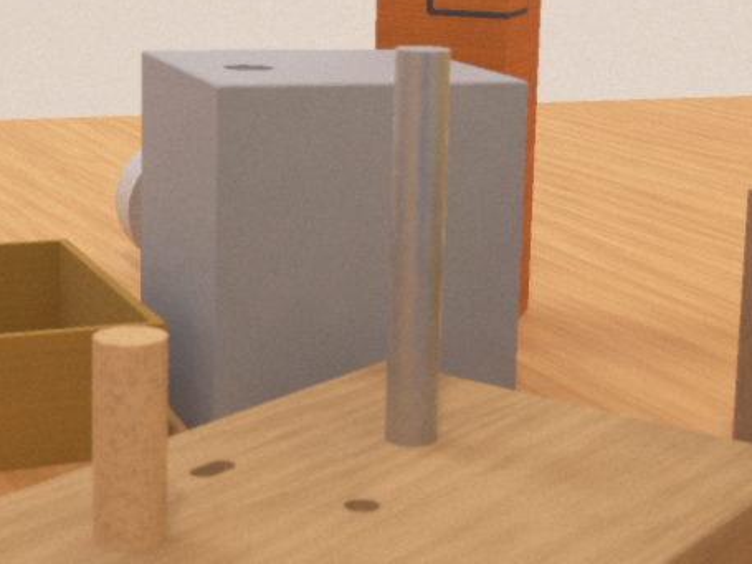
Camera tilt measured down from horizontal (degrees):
13 degrees
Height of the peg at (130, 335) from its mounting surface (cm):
3.0 centimeters
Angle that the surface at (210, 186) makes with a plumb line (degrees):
0 degrees
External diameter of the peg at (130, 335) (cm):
1.0 centimeters
